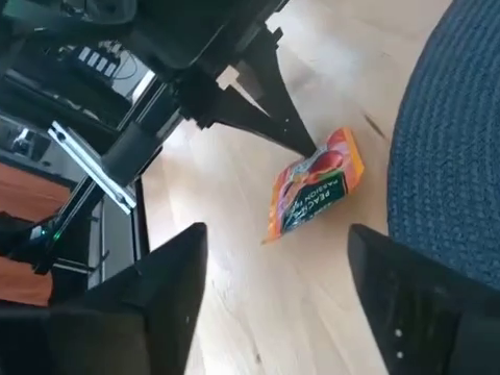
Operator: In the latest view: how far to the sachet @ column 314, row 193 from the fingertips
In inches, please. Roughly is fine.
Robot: 3 inches
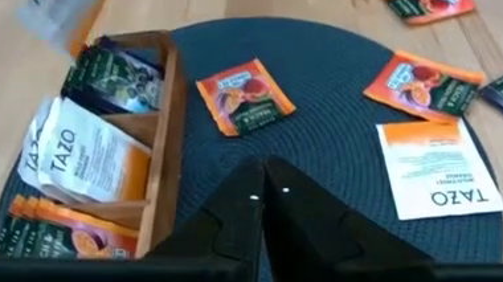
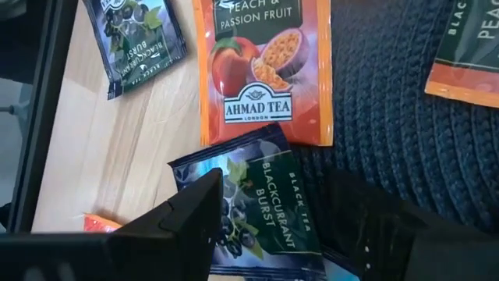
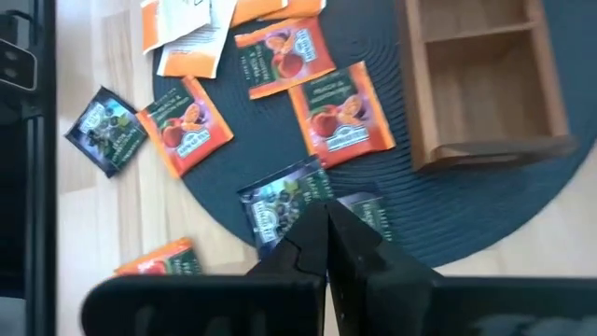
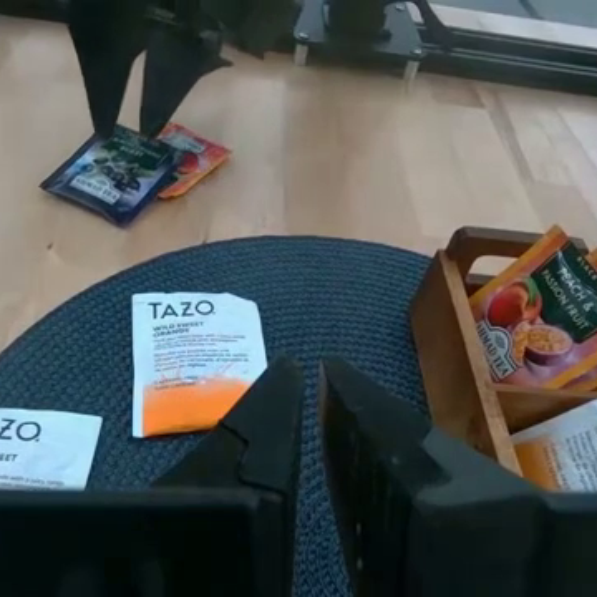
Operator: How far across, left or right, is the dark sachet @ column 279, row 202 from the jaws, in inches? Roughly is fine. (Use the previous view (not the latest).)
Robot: left: 1 inch
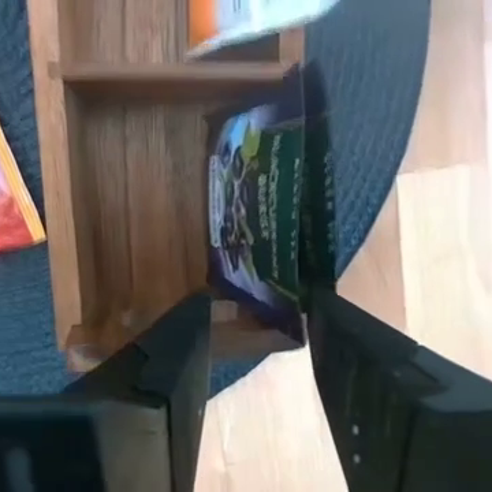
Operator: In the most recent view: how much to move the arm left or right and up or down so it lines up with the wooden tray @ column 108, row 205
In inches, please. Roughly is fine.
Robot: left: 2 inches; up: 0 inches
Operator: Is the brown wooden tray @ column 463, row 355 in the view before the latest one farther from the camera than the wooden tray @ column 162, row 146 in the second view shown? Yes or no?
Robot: no
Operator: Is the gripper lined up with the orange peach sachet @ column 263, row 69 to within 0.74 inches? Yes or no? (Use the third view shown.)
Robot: no
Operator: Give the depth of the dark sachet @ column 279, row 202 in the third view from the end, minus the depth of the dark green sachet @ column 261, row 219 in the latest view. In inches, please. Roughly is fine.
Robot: 5 inches
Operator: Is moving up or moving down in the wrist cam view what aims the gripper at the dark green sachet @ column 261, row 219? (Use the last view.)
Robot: up
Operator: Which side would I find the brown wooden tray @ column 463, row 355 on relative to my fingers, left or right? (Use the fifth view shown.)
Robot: right
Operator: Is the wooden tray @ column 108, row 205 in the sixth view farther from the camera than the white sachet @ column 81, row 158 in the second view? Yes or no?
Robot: no
